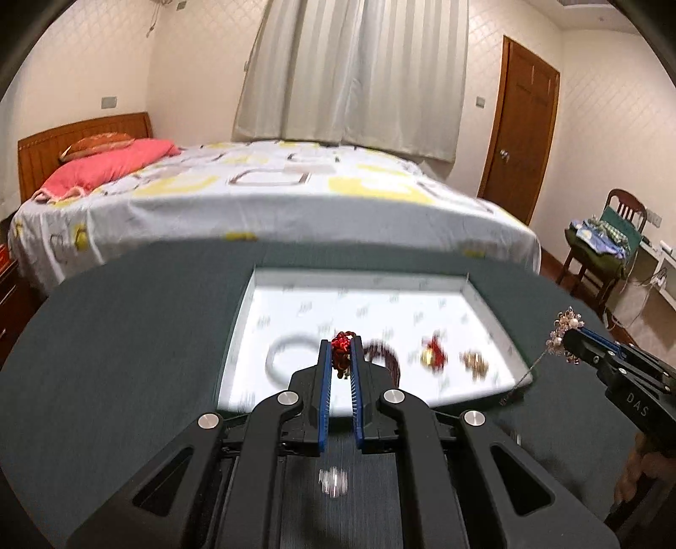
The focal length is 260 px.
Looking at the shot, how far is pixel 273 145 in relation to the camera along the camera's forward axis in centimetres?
147.0

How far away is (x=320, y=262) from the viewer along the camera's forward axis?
0.47 meters

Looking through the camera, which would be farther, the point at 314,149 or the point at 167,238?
the point at 314,149

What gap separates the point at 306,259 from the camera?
47.3cm

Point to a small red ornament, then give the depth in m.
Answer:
(342, 346), 0.127 m

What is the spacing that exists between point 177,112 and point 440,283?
2.22 m

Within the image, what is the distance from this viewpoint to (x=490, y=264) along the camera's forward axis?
562mm

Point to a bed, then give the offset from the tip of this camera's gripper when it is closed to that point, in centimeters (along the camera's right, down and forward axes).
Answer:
[274, 190], offset (-15.2, -24.4, 41.7)

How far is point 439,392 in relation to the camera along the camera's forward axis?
0.786ft

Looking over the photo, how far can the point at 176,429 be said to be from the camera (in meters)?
0.17

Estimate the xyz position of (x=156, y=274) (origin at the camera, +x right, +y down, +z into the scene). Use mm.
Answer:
(-322, -14, 369)

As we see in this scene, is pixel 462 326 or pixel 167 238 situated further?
pixel 167 238

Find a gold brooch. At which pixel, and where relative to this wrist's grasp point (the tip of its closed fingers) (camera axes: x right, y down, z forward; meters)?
(475,362), offset (0.160, 0.061, 0.141)

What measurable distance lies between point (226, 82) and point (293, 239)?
1.78 m

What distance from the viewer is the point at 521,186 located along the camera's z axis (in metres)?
1.95

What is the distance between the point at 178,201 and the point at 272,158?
1.949 feet

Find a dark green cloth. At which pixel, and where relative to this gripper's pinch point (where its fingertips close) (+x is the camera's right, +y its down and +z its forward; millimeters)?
(126, 337), offset (-275, 35, 112)

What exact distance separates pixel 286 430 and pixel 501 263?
0.68m

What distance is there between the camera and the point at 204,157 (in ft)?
3.44

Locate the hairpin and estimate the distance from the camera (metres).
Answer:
(560, 330), 0.160 metres

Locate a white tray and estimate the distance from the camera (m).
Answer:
(363, 281), 0.369 m

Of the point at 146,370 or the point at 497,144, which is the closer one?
the point at 146,370

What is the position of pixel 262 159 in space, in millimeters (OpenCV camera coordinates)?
(-328, -509, 951)
